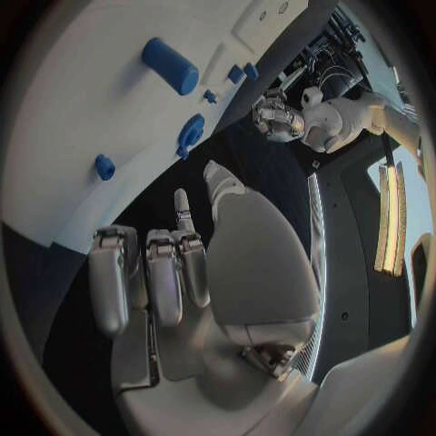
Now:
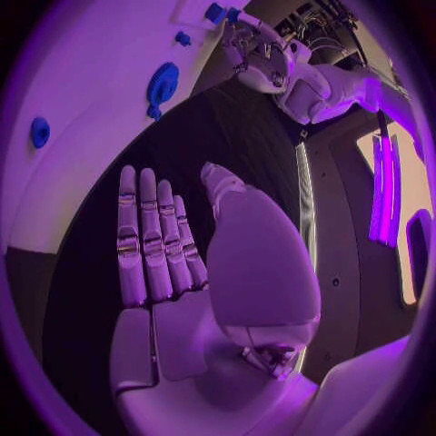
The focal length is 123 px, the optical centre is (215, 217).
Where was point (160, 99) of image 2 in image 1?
[189, 143]
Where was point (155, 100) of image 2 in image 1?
[185, 144]
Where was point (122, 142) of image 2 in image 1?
[155, 174]
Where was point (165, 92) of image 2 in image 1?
[194, 138]
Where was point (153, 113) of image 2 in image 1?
[182, 153]
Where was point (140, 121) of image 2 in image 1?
[170, 158]
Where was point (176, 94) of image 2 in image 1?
[201, 139]
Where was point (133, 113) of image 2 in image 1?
[166, 153]
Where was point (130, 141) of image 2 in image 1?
[160, 173]
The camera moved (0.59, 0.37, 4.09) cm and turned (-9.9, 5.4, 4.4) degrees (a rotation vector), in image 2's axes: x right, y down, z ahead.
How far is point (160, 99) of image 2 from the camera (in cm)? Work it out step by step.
Match in image 1: (189, 143)
Lens distortion: too large to triangulate
Depth by eye: about 14.0 cm
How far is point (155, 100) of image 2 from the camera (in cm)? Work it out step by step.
Match in image 1: (185, 144)
Lens distortion: too large to triangulate
Depth by eye: about 13.8 cm
